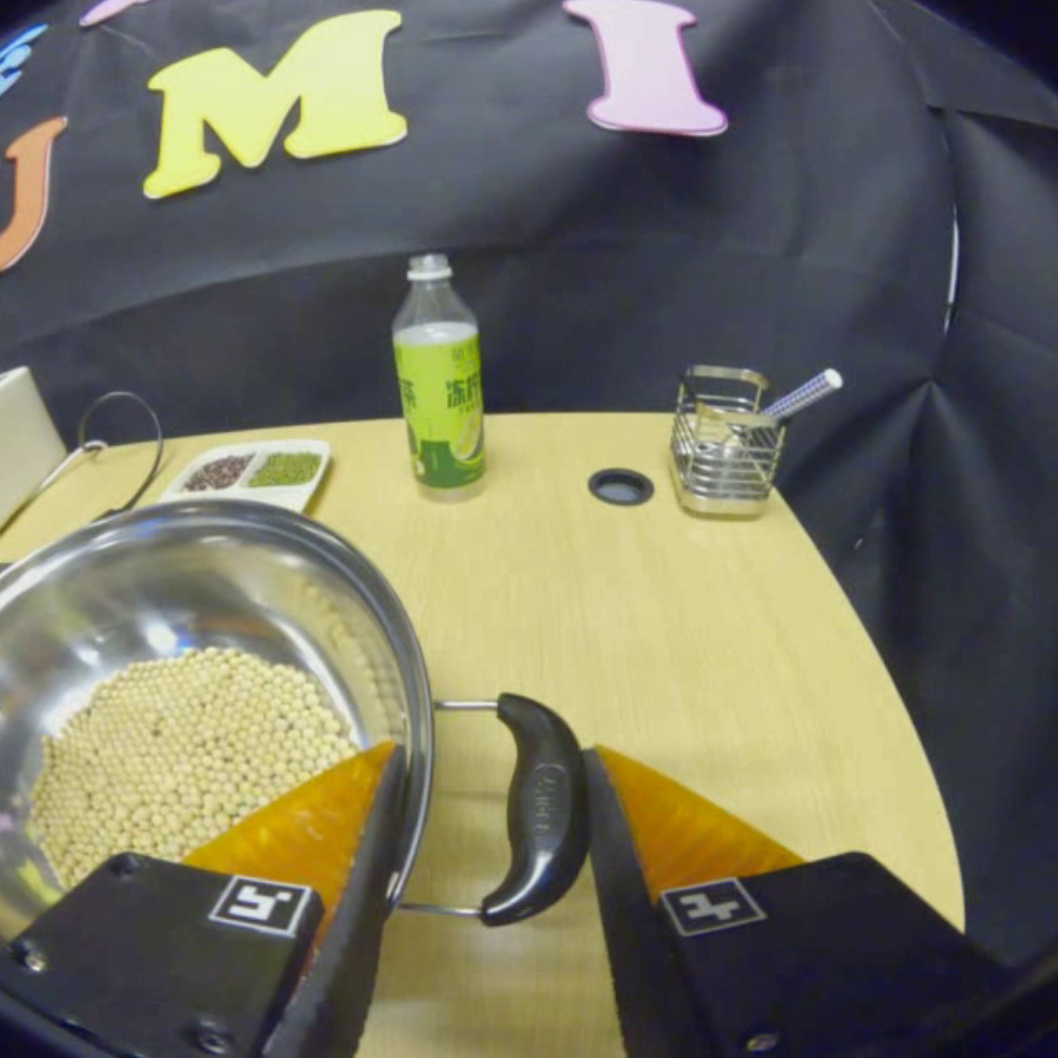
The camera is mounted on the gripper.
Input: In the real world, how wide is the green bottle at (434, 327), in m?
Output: 0.060 m
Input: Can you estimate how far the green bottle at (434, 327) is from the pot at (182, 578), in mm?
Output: 251 mm
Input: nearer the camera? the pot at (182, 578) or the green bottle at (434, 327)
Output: The pot
